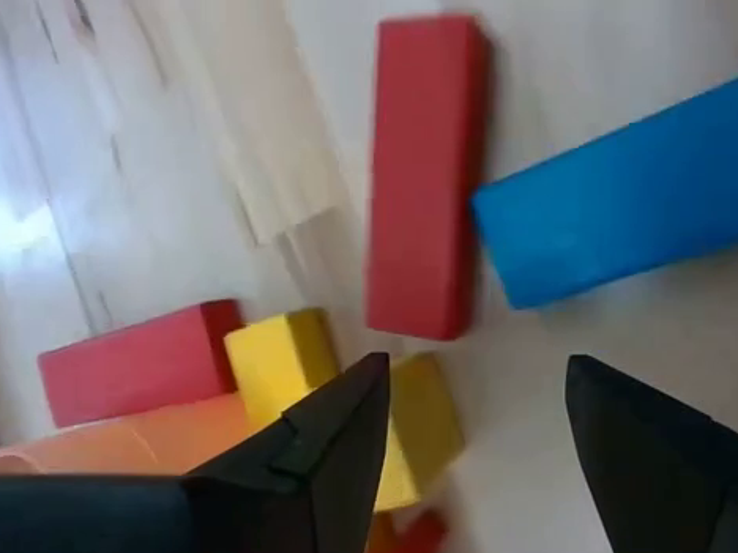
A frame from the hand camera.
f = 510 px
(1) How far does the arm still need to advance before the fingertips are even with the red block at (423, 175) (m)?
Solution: Approximately 0.026 m.
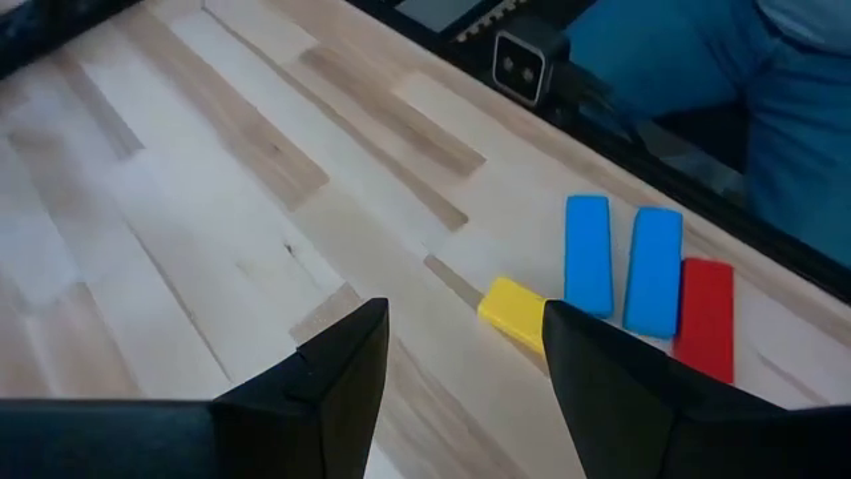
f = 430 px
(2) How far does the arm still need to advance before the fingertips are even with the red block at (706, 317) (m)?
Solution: Approximately 0.099 m.
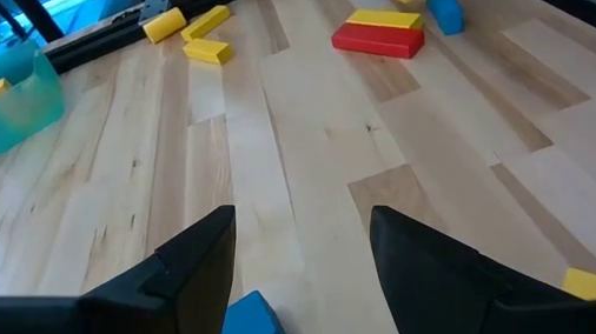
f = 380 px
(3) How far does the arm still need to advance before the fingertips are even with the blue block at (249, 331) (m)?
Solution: Approximately 0.056 m.
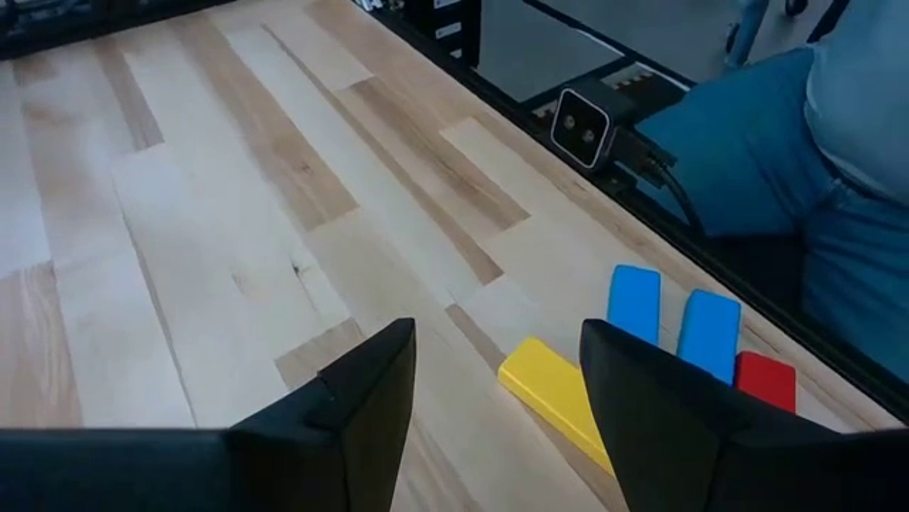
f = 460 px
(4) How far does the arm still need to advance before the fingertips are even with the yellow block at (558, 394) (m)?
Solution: Approximately 0.081 m.
